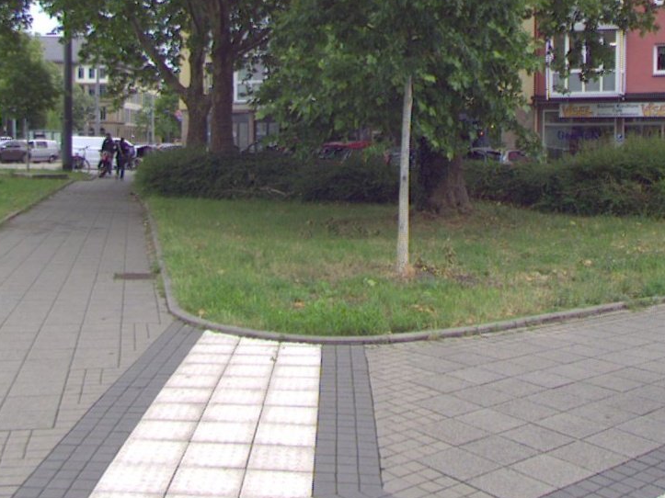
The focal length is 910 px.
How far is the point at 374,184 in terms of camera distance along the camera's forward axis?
20676 millimetres

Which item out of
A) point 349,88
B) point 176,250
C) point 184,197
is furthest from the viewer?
point 184,197

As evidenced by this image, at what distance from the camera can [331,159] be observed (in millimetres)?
23766

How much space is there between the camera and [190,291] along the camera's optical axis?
8.15 m

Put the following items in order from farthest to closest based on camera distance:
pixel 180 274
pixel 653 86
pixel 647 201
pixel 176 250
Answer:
1. pixel 653 86
2. pixel 647 201
3. pixel 176 250
4. pixel 180 274

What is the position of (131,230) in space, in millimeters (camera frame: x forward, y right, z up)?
(15373, -3392, 322)

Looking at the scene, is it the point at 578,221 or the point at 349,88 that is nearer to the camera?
the point at 349,88

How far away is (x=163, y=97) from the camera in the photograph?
1514 inches

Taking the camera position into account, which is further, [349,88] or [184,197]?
[184,197]

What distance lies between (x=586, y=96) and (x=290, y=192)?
875 inches

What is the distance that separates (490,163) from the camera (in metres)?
20.8

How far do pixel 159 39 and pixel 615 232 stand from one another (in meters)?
26.8

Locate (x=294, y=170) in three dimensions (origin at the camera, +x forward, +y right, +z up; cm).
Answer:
(2257, -92, 190)

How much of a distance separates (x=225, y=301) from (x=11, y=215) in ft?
35.0

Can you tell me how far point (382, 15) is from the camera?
28.0 feet

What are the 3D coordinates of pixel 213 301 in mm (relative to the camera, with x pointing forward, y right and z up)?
(7665, -986, -419)

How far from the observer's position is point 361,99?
40.4 feet

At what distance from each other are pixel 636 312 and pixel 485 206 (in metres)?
9.79

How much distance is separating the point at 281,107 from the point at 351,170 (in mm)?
8437

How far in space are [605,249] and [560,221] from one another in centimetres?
393

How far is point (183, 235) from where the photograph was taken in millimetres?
13704

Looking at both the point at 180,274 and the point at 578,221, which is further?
the point at 578,221

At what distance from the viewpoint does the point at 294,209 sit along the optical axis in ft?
62.7
